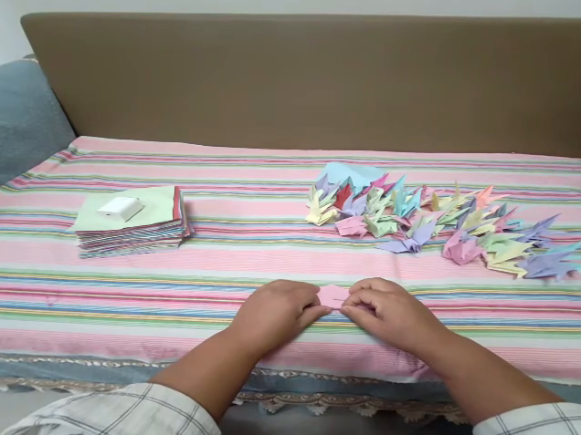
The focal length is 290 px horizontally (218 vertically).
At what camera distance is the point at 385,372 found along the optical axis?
32.3 centimetres

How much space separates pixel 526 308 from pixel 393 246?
0.19 meters

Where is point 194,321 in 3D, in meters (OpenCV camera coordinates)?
(-0.114, 0.166, 0.337)

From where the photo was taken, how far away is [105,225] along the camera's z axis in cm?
41.5

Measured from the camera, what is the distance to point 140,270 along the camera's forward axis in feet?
1.34

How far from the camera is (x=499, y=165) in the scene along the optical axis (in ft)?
2.39

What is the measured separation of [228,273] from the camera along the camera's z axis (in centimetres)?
39.7

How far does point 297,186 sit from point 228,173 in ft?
0.52

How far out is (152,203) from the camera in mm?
470

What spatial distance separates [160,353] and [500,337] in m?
0.41

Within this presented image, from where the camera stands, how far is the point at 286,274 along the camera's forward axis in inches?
15.59

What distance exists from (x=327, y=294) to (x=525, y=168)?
0.69 metres

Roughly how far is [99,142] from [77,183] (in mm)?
257

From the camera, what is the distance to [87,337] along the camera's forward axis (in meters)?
0.34

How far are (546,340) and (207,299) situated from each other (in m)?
0.41

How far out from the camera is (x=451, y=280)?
0.40m

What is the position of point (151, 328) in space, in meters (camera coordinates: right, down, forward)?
(-0.166, 0.177, 0.337)

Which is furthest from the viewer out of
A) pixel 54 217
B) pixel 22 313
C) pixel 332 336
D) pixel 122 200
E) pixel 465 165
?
pixel 465 165

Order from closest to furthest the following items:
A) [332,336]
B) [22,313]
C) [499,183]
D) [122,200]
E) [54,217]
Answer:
[332,336] < [22,313] < [122,200] < [54,217] < [499,183]

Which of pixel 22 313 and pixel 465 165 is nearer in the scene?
pixel 22 313

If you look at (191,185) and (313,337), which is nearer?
(313,337)

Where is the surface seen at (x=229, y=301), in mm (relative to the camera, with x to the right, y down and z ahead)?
(-76, 139, 354)

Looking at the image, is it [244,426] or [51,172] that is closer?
[244,426]
